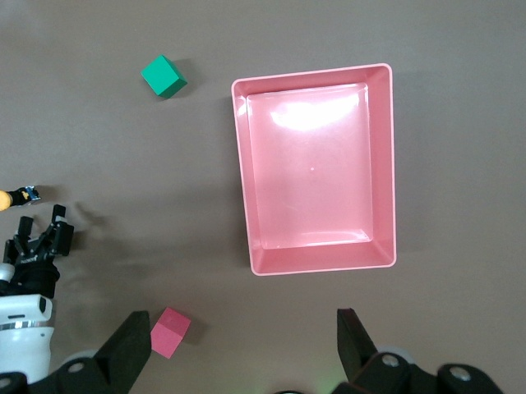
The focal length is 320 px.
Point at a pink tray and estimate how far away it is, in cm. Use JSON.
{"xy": [315, 130], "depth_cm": 58.5}
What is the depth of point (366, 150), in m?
0.586
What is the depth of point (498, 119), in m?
0.561
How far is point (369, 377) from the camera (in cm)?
9.6
